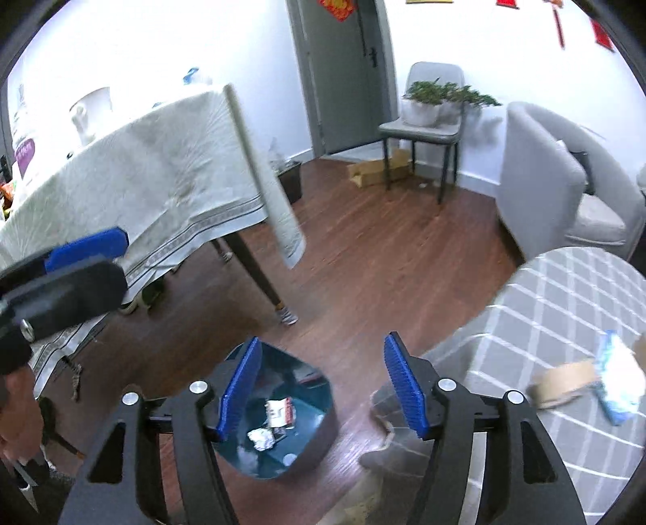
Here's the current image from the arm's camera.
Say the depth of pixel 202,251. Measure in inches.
49.5

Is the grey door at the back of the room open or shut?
Shut

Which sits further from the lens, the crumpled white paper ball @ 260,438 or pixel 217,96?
crumpled white paper ball @ 260,438

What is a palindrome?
A palindrome is a word or phrase that reads the same forwards and backwards.

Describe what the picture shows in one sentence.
A gripper's dark arms with blue tips reach over a wood-floored room with cloth-covered tables, a small bin with some trash in it, a grey armchair and a chair holding a potted plant.

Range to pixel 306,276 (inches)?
39.0

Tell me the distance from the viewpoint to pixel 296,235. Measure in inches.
21.5

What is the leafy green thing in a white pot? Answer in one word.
Plant

